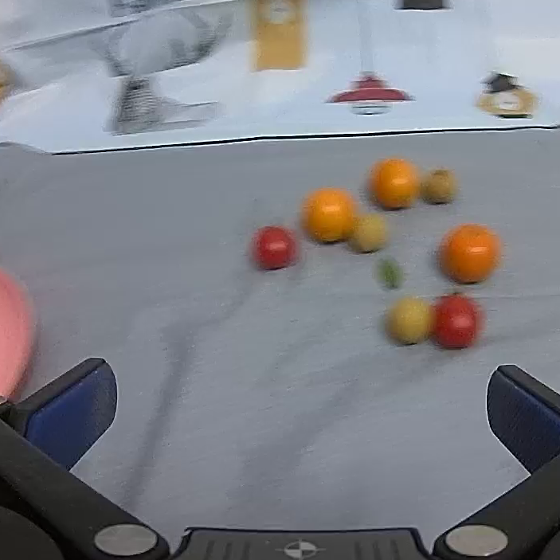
If this picture were projected onto a translucent screen, which side would the red tomato located at 456,318 be on for someone watching from behind it: left or right? -> left
Would turning the camera to the right make the red tomato located at 456,318 drift toward the edge of the frame? -> no
